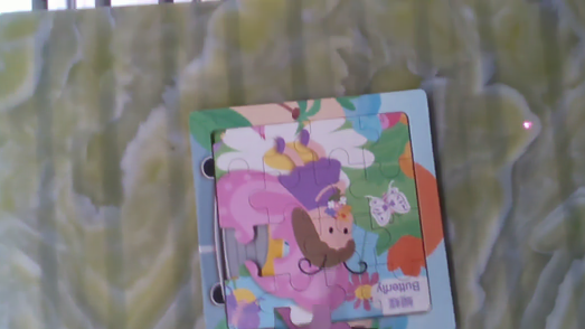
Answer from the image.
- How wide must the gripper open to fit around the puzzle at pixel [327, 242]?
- 5.4 inches
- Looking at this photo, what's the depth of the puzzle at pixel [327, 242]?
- 11.9 inches
